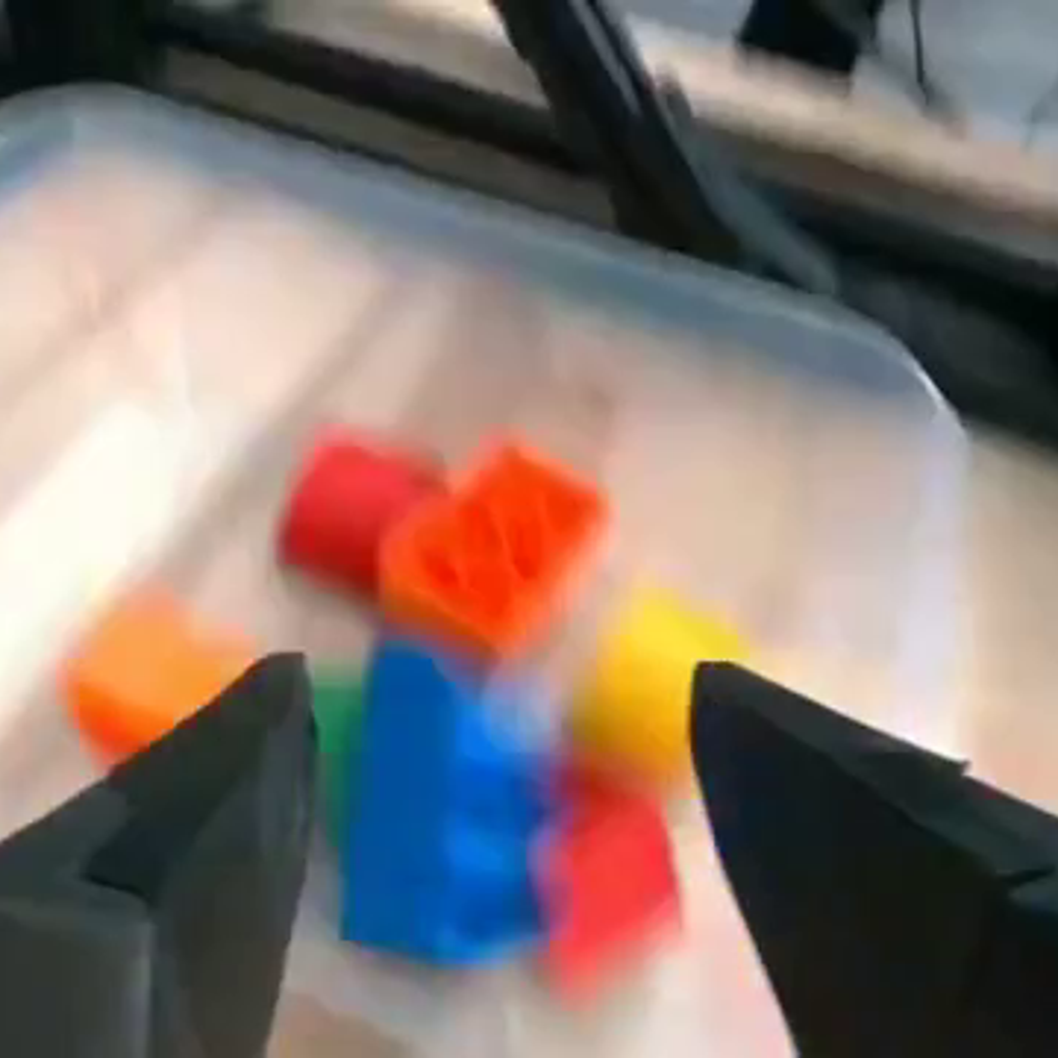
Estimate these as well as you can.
For the blue block, the width is 3.7 cm.
